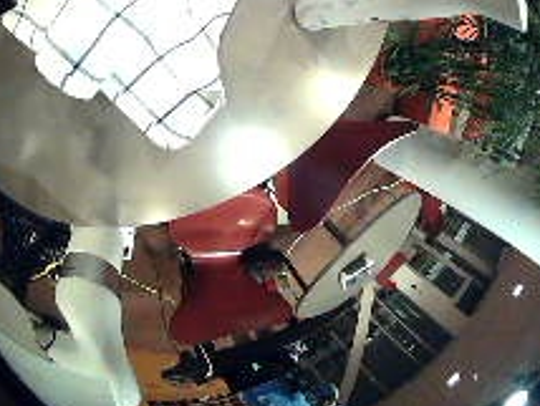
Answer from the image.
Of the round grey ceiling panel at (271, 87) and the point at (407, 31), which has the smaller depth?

the round grey ceiling panel at (271, 87)

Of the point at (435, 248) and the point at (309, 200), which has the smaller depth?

the point at (309, 200)

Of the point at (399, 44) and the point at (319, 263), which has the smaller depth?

the point at (399, 44)

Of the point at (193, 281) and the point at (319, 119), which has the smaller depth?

the point at (319, 119)

